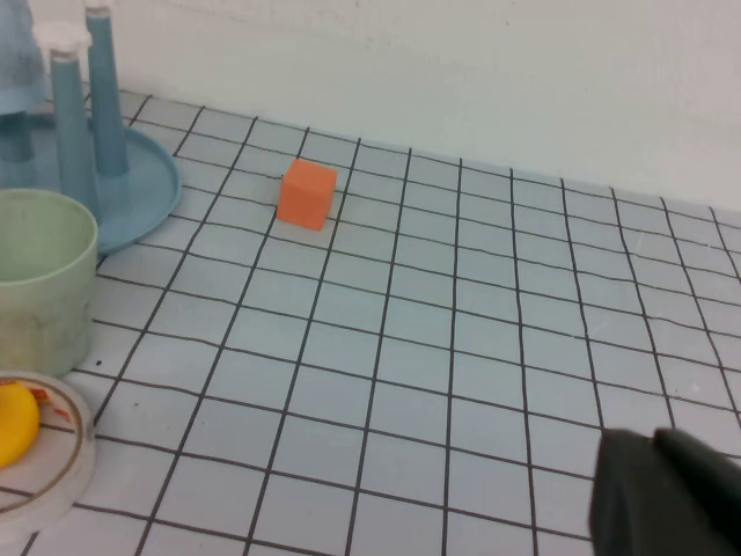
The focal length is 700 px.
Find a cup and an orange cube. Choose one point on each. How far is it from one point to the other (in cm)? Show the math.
Cup: at (48, 231), depth ≈ 39.5 cm
Orange cube: at (307, 188), depth ≈ 51.4 cm
Offset across the image ≈ 14.2 cm
Depth offset = 51.4 − 39.5 = 11.9 cm
Straight-line distance = √(offset across the image² + depth offset²) = √(14.2² + 11.9²) = 18.5 cm
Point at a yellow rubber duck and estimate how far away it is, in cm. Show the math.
Location: (19, 408)
Edges: (19, 385), (19, 458)
Size in pixels = 458 − 385 = 73 px
Real size ≈ 3.6 cm
Depth = focal length × real size / size in pixels = 700 × 3.6 / 73 = 34.5 cm
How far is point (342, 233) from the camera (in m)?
0.533
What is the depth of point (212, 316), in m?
0.440
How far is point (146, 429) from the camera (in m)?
0.369
